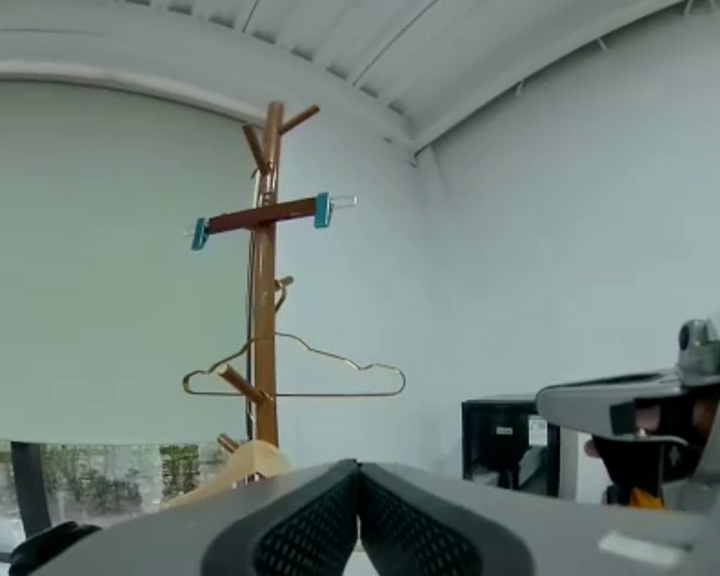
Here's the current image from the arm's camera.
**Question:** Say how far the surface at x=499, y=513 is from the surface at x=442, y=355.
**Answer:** 157 cm.

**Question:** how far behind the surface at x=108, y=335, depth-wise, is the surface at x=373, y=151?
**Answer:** 93 cm.

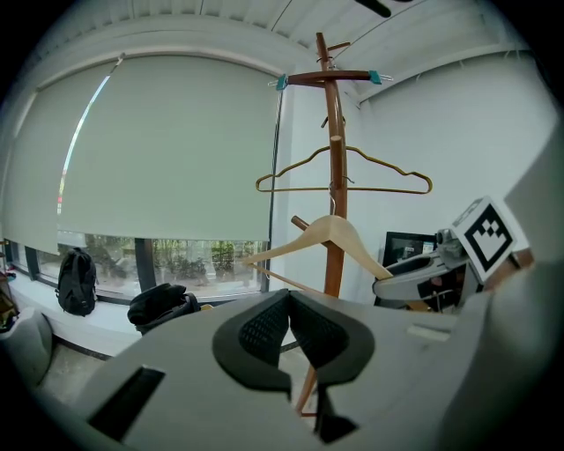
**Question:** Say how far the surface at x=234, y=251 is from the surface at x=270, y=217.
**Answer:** 41 cm.

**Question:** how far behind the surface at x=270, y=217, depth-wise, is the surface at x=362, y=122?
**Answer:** 29 cm.

